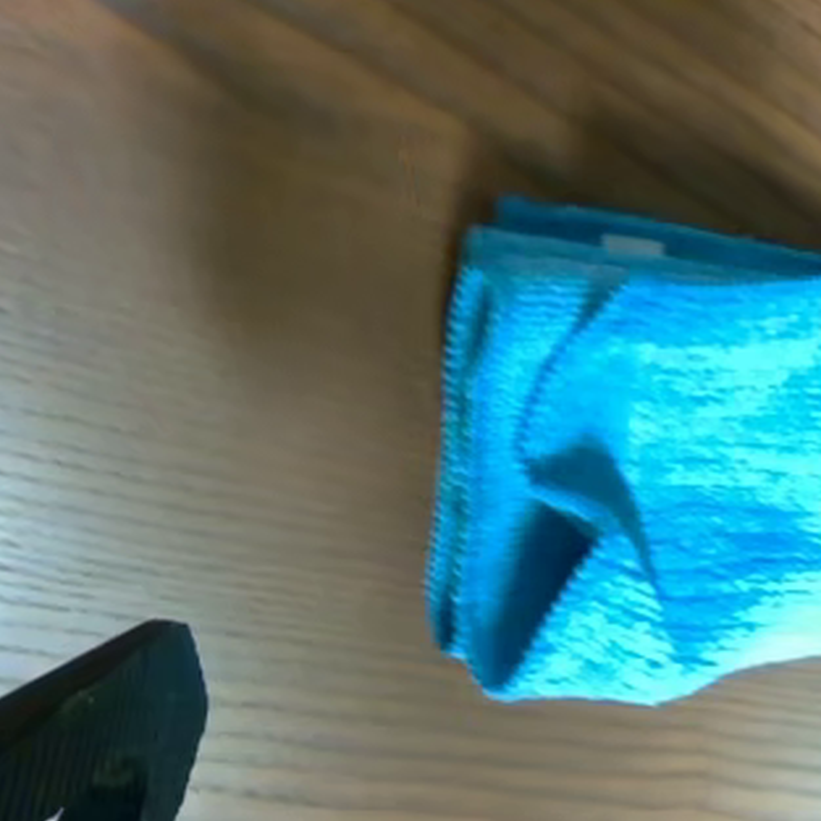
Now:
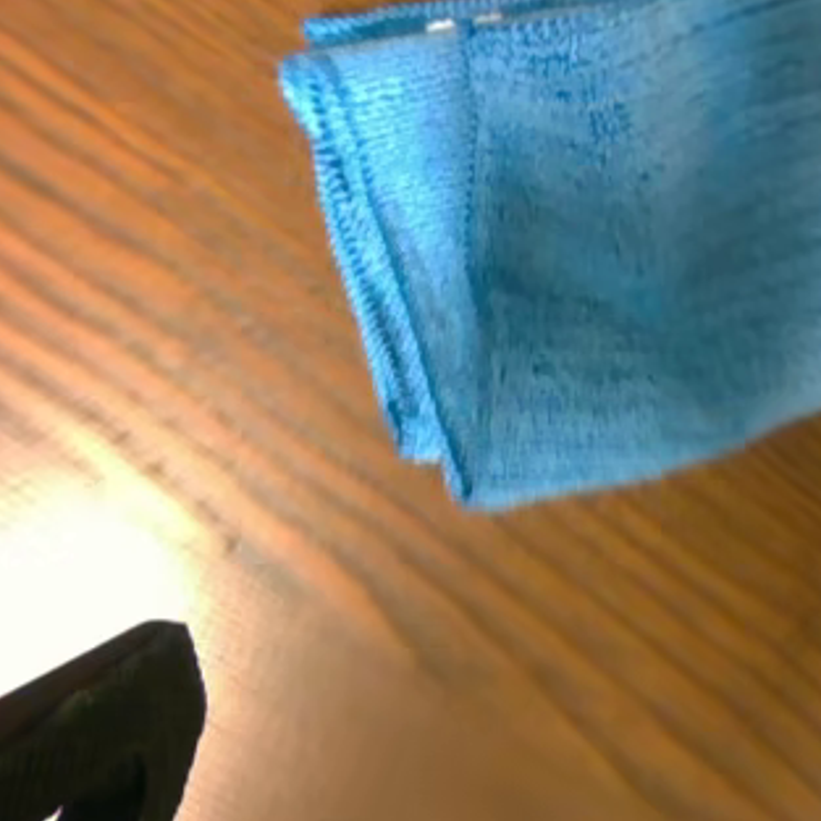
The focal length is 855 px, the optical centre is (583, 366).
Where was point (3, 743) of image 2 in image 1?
on the gripper
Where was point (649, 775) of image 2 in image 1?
[261, 72]
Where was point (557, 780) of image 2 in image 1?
[124, 96]
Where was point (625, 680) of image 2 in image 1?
out of view
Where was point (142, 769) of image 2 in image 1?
on the gripper
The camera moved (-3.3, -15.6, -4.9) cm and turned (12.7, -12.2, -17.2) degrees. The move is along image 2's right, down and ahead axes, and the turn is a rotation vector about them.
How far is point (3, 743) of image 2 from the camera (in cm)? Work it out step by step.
Same point in image 1: it moves with the camera, so can't triangulate
Depth: about 6.6 cm
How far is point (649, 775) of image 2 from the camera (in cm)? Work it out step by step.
Same point in image 1: (261, 72)
Lens distortion: small
Corrected for the turn = (261, 72) rotated by (-12.7, 12.2, 17.2) degrees = (529, 231)
Shift in y = 231 - 775 = -544 px
Pixels from centre = 231 - 366 = -135 px
Depth = (focal length * move down - pixels from centre * move ahead) / shift = (855 * (-15.6) - (-135) * (-4.9)) / (-544) = (-13338 - 661.5) / (-544) = -13999.5 / (-544) = 25.7 cm
